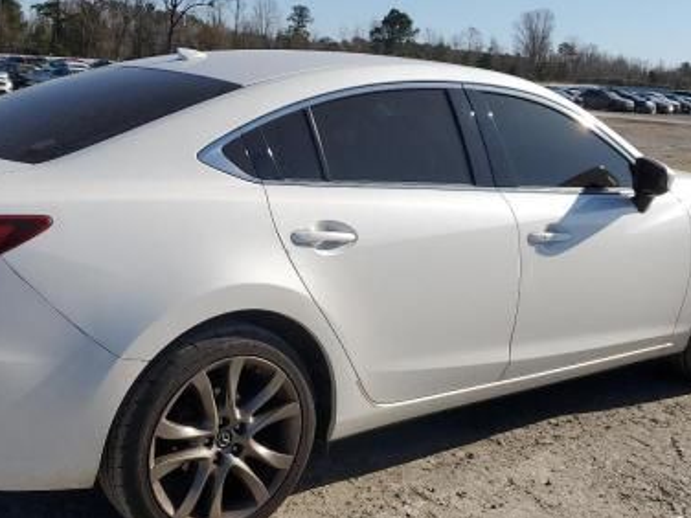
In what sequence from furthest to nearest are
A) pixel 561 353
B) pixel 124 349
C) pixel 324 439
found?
pixel 561 353
pixel 324 439
pixel 124 349

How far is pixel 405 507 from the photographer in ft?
11.1

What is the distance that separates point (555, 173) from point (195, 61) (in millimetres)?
1538

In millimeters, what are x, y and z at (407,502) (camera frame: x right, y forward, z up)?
(223, 3436, -884)

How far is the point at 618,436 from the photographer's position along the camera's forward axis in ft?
13.9

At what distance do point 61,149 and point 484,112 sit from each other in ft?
5.62

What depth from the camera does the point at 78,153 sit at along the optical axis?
9.29 ft

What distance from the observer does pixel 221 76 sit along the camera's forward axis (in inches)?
133

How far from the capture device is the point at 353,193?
3.22 m

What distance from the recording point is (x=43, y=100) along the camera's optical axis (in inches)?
138

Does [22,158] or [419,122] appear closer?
[22,158]

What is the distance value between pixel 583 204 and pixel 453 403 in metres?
1.02

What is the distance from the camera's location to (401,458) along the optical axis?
3842 mm

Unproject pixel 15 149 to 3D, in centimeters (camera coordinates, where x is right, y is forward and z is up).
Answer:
(-104, 294, 35)

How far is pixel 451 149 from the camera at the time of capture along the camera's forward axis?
365 centimetres

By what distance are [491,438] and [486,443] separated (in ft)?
0.24

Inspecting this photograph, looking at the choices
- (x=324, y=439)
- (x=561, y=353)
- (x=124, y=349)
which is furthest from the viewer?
(x=561, y=353)

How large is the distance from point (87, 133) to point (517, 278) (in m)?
1.69

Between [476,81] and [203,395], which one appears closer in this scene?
[203,395]

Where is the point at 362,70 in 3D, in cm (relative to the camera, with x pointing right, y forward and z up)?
(6, 351, 69)

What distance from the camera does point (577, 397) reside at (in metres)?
4.72

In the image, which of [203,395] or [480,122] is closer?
[203,395]

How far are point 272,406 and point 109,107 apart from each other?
45.5 inches
